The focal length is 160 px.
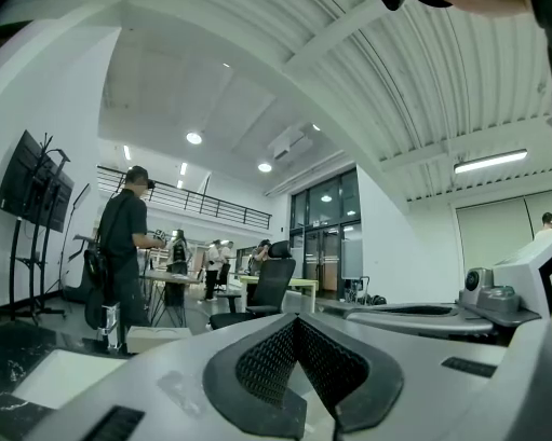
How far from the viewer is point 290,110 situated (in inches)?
165.41

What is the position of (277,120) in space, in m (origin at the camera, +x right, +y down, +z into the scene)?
(-0.020, -3.038, 4.598)

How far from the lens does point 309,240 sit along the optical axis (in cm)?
564.8

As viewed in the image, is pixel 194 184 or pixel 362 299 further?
pixel 194 184

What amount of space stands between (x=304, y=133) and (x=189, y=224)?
472.6 cm

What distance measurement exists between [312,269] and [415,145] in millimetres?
4550

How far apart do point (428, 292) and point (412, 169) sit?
2.561 m

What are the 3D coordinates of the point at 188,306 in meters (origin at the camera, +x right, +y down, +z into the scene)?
(-1.745, 1.639, 2.786)

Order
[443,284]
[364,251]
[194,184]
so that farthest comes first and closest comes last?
[194,184]
[364,251]
[443,284]

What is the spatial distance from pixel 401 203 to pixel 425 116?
1.979 meters

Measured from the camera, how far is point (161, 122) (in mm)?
4557

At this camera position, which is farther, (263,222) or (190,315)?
(263,222)

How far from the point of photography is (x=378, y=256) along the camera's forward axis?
342.1cm

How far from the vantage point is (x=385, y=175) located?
7.062 ft

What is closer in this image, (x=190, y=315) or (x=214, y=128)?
(x=190, y=315)

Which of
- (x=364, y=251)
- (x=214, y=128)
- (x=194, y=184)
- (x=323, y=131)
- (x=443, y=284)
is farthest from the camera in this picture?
(x=194, y=184)

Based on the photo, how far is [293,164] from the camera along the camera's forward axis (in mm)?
6141

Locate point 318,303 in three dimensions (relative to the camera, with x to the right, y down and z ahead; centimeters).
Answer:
(99.1, 200.9, 355.2)

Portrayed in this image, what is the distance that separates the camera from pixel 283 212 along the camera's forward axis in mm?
6312

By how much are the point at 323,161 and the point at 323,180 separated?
79.8 cm

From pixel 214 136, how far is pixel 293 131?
109.75 inches

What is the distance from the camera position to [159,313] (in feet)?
6.708

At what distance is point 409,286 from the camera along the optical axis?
2690mm
